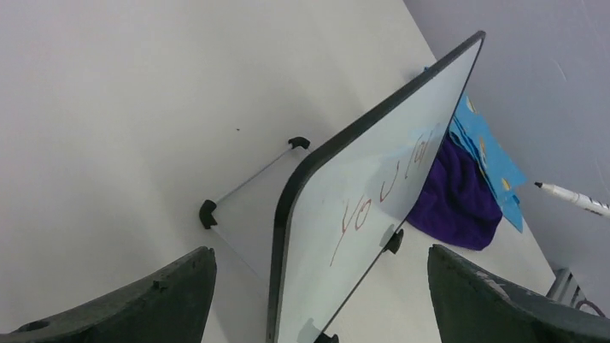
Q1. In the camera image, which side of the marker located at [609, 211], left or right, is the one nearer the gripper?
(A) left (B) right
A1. A

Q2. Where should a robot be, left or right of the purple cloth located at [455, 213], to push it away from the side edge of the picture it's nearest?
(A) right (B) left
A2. A

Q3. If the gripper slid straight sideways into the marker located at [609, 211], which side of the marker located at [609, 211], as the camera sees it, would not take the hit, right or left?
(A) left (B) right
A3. B

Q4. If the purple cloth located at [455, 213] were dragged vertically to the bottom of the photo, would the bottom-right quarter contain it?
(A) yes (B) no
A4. A

